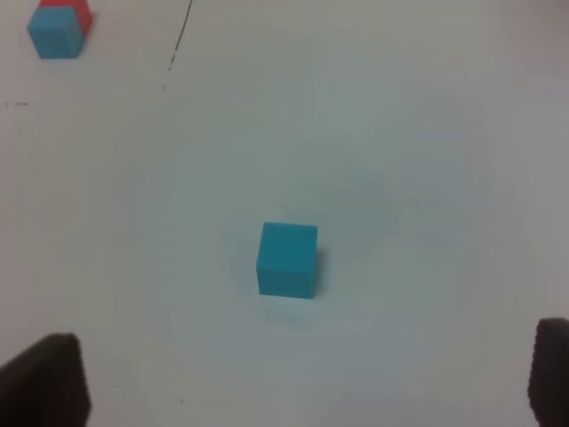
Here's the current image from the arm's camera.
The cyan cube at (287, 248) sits 40.1 centimetres from the camera.
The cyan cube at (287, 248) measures 4.4 centimetres across.
